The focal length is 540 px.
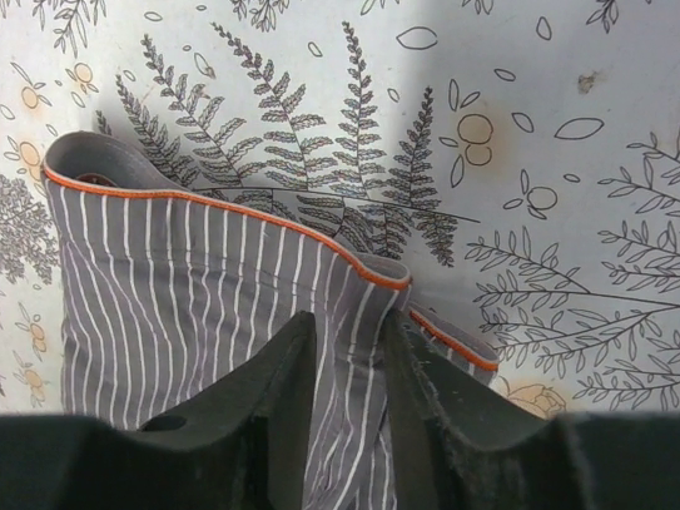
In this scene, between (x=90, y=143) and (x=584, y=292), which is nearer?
(x=584, y=292)

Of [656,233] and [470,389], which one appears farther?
[656,233]

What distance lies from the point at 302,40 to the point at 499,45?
5.4cm

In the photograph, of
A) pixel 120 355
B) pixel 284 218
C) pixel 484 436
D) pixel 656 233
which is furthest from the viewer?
pixel 120 355

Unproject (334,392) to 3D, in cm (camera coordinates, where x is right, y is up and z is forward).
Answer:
(-0.2, -4.8, 19.1)

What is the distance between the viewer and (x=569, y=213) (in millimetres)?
134

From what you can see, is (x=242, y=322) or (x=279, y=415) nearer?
(x=279, y=415)

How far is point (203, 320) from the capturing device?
192 millimetres

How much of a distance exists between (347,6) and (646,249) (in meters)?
0.10

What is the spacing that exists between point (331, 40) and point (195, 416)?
107 millimetres

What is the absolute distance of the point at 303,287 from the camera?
0.17 m

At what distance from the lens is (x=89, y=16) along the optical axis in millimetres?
181

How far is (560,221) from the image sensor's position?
0.14m

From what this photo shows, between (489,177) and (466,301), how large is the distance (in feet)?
0.12

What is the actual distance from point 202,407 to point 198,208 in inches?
3.76

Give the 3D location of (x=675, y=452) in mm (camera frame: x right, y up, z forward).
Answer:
(20, -12, 31)

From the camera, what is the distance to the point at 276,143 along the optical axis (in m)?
0.17

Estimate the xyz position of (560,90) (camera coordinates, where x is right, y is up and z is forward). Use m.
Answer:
(0.051, 0.038, 0.125)

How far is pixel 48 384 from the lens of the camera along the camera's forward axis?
285 mm

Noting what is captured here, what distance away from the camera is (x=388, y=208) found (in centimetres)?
15.7

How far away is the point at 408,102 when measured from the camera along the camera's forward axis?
14.2 centimetres

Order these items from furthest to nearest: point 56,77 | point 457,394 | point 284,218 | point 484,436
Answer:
point 56,77 > point 284,218 > point 457,394 > point 484,436

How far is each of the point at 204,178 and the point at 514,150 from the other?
4.01 inches
